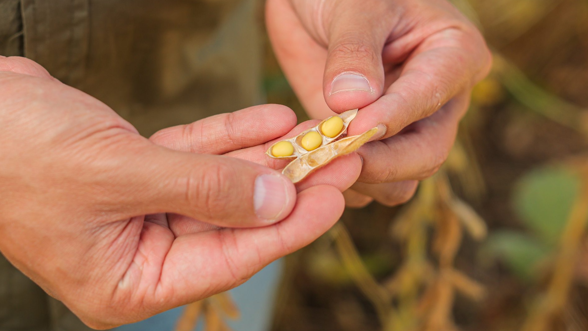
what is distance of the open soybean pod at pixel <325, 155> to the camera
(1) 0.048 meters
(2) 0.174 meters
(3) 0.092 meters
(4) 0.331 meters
4
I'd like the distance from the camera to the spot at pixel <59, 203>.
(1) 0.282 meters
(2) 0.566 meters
1
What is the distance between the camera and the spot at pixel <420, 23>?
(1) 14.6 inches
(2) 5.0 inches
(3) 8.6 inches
1
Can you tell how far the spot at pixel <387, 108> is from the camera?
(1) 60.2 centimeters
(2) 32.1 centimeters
2
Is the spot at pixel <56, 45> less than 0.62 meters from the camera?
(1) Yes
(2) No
1
